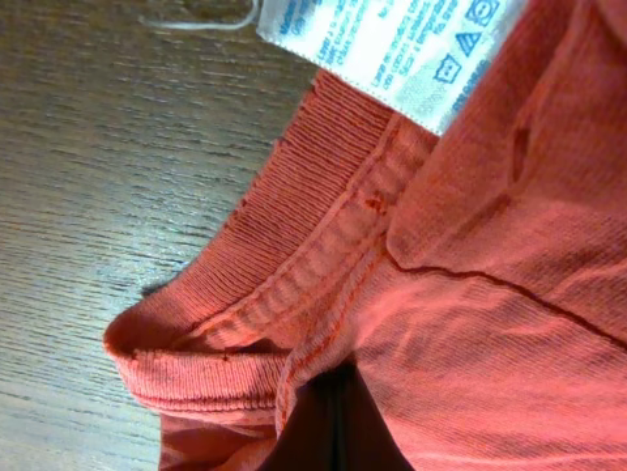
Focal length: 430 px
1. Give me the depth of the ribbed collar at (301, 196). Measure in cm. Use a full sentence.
The ribbed collar at (301, 196) lies at roughly 7.6 cm from the camera.
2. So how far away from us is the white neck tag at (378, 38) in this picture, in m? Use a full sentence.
Looking through the camera, the white neck tag at (378, 38) is about 0.058 m away.
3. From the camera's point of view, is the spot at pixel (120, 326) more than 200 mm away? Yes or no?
No.
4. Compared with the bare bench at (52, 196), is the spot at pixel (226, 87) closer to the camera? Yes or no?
Yes.
